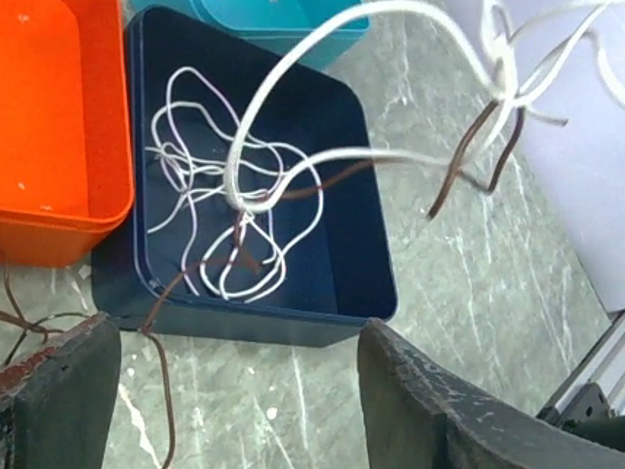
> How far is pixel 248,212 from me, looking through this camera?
~16.5 inches
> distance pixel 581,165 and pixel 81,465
~31.2 inches
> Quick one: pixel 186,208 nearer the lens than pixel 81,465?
no
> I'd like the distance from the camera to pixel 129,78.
~13.5 inches
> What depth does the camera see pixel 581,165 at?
~31.5 inches
